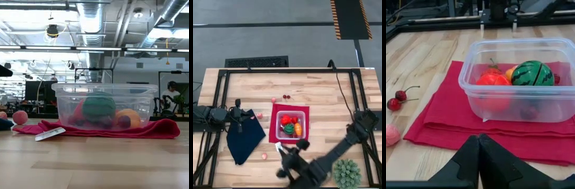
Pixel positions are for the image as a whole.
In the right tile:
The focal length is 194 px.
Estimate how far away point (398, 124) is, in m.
0.306
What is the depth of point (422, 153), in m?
0.254
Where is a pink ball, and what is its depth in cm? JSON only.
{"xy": [388, 134], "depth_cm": 26.0}
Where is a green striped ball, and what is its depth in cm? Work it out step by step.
Position in the image: (533, 73)
Edge pixels: (513, 73), (552, 73)
Apparent span = 552 − 513 = 39 px
Actual span ≈ 5.4 cm
Depth = focal length × actual span / apparent span = 194 × 5.4 / 39 = 26.9 cm
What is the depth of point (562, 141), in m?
0.241
